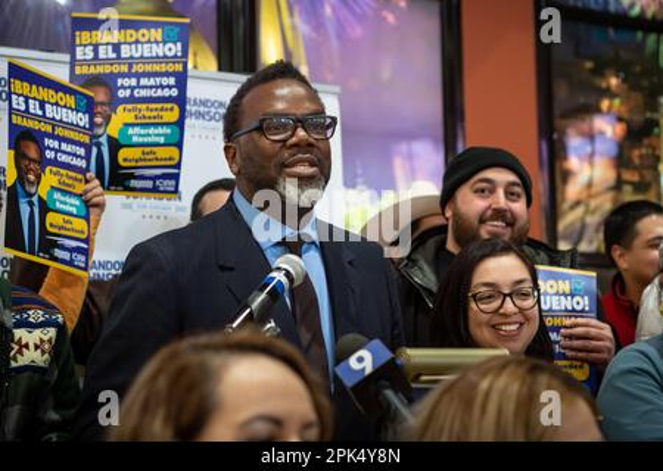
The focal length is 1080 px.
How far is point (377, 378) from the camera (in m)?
1.771
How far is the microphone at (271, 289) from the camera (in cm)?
200.2
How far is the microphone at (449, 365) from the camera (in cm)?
198.3
